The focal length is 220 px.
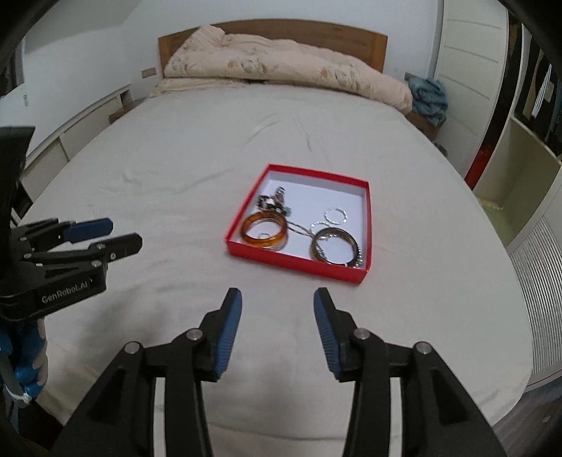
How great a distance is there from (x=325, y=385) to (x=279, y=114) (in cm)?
81.3

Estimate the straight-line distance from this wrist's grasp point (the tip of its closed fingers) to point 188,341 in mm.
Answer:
68

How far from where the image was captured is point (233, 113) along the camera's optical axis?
2.382 feet

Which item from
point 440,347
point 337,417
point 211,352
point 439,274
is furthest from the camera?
point 439,274

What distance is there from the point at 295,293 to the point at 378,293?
12.4cm

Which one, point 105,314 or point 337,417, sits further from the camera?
point 105,314

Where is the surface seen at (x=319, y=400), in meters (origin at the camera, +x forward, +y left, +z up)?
(0.196, -0.047, -0.192)

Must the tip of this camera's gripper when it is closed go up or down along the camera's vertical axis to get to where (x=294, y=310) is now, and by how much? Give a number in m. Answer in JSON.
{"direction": "down", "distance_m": 0.060}

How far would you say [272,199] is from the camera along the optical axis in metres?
0.39

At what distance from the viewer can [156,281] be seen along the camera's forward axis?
28.9 centimetres

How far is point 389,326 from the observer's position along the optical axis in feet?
0.83

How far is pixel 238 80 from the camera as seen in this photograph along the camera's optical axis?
3.571ft

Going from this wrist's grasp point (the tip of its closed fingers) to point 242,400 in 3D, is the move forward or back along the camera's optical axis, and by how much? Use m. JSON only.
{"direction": "forward", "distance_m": 0.066}

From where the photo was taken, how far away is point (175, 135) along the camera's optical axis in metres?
0.61

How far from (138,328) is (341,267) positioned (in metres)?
0.30

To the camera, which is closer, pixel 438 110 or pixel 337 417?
pixel 337 417

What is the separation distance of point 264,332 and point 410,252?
282 mm

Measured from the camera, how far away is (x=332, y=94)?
39.51 inches

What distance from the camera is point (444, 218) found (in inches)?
15.71

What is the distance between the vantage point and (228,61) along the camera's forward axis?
3.229ft

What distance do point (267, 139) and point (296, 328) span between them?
51.0 centimetres

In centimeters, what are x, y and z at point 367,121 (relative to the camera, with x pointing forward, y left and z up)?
(74.8, -36.8, 47.5)

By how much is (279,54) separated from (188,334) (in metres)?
1.48

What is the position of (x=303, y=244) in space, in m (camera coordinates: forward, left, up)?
(0.337, -0.039, -0.013)

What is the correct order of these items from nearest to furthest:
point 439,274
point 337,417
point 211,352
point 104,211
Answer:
point 211,352 → point 337,417 → point 439,274 → point 104,211

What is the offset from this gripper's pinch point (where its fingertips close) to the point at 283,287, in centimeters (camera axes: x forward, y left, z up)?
(16.4, -0.5, -3.3)

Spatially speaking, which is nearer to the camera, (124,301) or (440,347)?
(440,347)
